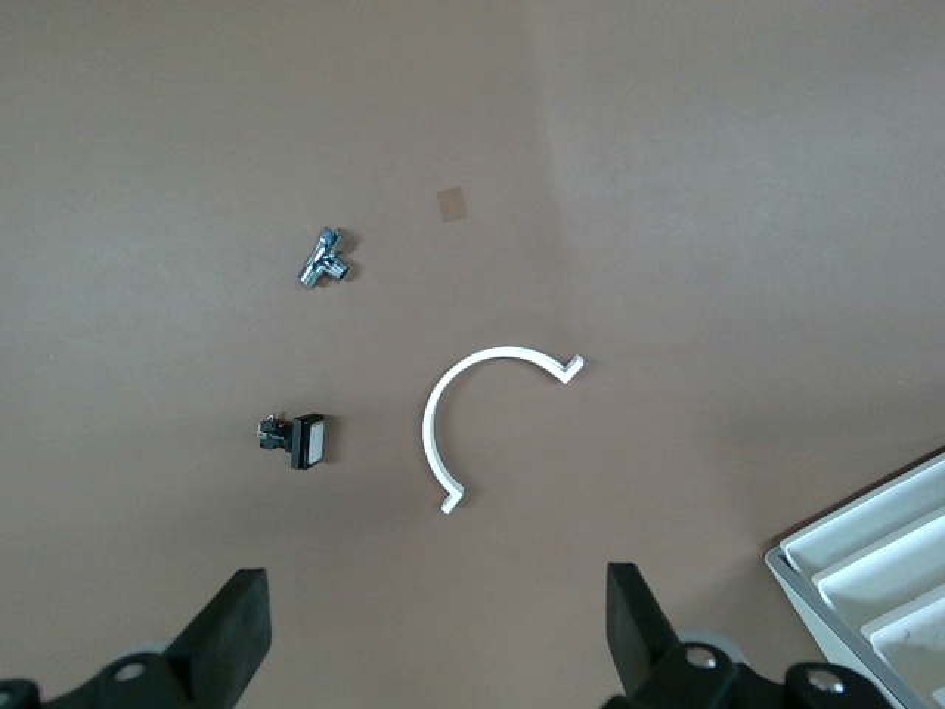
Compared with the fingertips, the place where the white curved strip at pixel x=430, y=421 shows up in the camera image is higher.
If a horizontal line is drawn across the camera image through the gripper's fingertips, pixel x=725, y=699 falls below it.
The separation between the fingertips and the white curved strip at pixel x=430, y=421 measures 0.387m.
